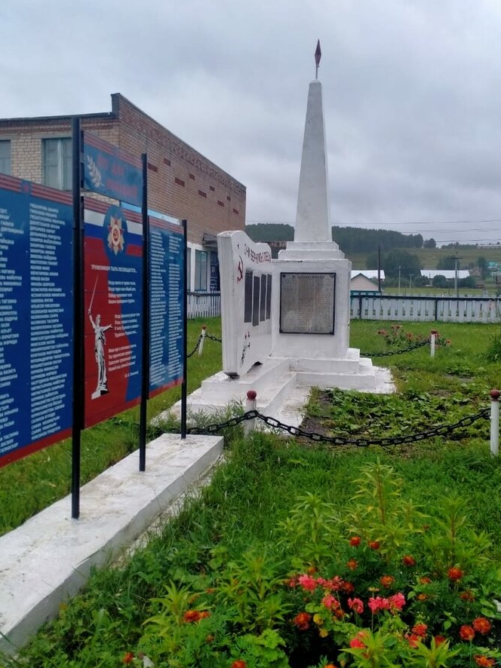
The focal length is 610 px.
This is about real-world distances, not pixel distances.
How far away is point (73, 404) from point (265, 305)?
5.30 meters

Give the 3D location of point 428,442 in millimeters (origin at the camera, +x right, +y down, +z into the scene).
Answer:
(1745, 1066, 5968)

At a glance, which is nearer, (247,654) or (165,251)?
(247,654)

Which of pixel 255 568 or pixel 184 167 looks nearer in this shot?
pixel 255 568

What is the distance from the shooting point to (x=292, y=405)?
7.74 m

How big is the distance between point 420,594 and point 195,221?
22503 millimetres

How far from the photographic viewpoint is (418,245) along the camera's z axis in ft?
217

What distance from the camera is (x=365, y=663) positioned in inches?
73.6

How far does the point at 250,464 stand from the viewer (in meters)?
4.96

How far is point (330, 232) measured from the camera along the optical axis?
9.93 m

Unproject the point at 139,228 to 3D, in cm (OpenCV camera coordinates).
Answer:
(-77, -74, 423)

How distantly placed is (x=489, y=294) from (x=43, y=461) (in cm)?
2949

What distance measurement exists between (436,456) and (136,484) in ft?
8.84

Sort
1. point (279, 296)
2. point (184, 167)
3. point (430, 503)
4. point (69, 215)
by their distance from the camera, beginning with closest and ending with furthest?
point (69, 215) → point (430, 503) → point (279, 296) → point (184, 167)

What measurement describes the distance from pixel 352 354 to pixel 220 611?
830 centimetres

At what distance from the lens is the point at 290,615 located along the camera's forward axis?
92.3 inches

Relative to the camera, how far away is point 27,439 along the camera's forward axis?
304 cm

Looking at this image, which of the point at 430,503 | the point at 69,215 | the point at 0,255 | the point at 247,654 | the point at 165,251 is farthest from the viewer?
the point at 165,251

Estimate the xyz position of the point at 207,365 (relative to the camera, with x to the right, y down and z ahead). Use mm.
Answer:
(-702, 513, 9952)

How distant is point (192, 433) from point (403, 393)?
3706 millimetres

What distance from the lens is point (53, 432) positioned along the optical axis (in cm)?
328

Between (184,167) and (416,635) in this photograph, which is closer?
(416,635)

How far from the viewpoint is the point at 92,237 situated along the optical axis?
11.6 ft
